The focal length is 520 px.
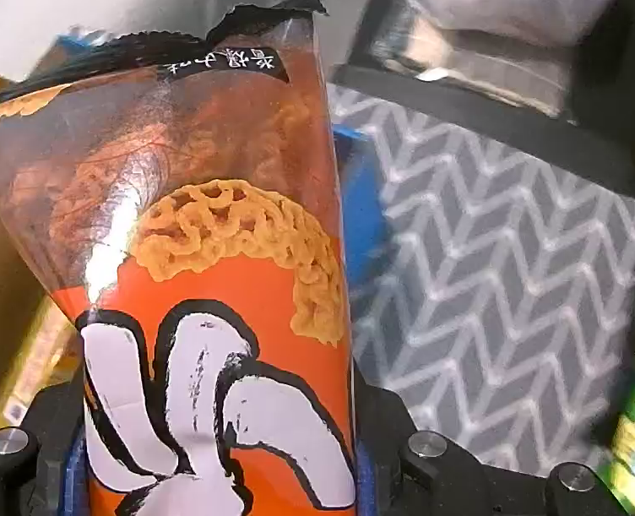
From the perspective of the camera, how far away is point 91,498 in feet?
0.25

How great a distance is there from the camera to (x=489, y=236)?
31.1 cm

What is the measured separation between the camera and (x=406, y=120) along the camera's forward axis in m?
0.34

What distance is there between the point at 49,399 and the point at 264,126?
0.07 meters

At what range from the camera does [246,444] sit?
0.08m

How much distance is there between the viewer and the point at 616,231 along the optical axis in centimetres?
29.3

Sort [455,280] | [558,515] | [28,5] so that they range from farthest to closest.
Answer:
[28,5], [455,280], [558,515]

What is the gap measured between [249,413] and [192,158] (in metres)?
0.04

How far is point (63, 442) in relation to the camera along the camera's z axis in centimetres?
7.6

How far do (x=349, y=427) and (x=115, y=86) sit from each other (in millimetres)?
74

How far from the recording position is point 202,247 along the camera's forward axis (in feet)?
0.27

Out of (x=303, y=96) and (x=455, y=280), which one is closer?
(x=303, y=96)

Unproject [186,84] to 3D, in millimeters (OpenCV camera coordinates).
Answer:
(-23, -31, 88)

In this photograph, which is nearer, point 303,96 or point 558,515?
point 558,515

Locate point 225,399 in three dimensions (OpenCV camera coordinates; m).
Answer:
(-0.014, 0.023, 0.081)

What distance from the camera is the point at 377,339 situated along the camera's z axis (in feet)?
1.01

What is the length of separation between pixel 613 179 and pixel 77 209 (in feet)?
1.35

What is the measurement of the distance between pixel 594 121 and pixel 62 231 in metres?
0.60

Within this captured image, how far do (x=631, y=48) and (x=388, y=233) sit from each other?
1.638 ft

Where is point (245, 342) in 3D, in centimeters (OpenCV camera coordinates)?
(-1.1, 1.4, 8.3)

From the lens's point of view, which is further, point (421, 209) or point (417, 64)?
point (417, 64)

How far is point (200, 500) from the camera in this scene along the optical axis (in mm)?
79

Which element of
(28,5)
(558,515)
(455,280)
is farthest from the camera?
(28,5)
